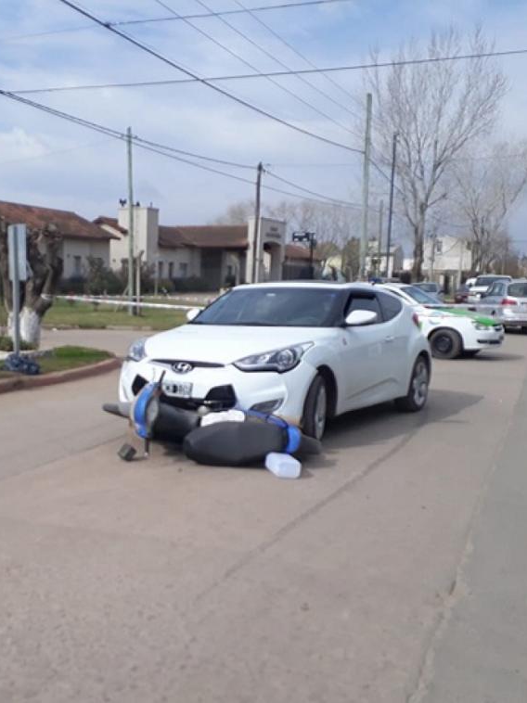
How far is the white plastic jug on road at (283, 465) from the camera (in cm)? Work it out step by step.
Edge pixels: (264, 465), (302, 465)
Real size: about 31.5 cm
Size in the image = 302 - 264 = 38 px
Focal length: about 830 px
Distance from the camera = focal length * real size / size in the image = 830 * 31.5 / 38 = 688.0 cm
